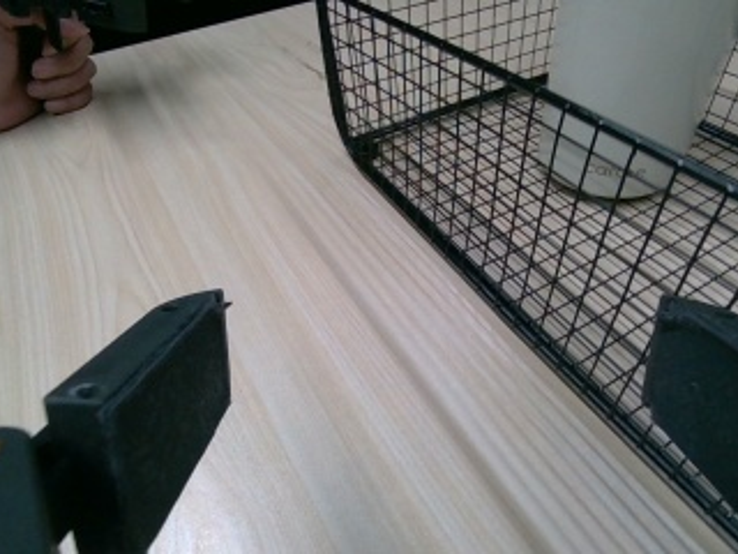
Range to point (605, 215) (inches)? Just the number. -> 10.5
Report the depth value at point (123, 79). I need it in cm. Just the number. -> 44.9
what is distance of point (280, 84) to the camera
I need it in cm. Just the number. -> 42.0
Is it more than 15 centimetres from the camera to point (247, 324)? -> Yep.
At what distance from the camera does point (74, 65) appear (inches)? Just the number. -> 15.2
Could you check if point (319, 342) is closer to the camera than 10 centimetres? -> Nope.
